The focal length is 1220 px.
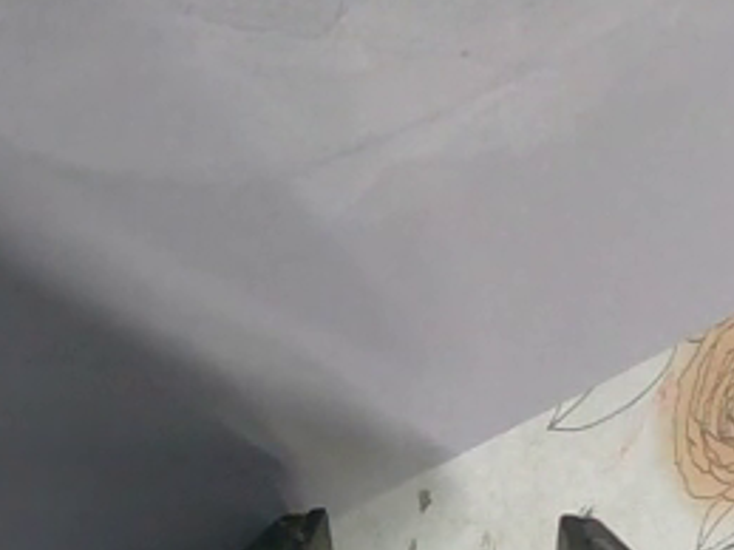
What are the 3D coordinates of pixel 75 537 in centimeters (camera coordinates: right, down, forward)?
(-3.2, 2.9, 13.2)

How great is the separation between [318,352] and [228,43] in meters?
0.037

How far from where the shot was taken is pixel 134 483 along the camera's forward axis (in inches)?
5.31

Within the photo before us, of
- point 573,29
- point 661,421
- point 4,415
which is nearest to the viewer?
point 4,415

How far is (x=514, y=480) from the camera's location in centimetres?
16.8

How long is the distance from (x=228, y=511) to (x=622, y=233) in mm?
65

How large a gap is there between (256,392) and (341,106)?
34 millimetres

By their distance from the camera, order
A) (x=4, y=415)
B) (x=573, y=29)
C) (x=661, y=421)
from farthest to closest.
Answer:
1. (x=661, y=421)
2. (x=573, y=29)
3. (x=4, y=415)

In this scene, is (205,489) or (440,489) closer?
(205,489)

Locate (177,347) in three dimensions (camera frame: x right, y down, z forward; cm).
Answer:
(-2.0, 0.8, 13.4)

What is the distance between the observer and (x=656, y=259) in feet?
0.562

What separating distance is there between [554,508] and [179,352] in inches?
2.62

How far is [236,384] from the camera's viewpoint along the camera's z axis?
139 millimetres

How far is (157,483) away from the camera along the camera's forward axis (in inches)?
5.37

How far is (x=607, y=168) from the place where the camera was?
161mm

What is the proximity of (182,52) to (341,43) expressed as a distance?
19mm

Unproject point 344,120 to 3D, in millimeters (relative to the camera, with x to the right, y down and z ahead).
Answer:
(-2, -17, 137)

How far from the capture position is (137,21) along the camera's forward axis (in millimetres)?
122

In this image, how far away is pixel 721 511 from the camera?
0.645 ft

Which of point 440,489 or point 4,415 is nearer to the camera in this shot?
point 4,415

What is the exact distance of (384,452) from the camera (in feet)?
0.504

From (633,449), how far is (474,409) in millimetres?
34
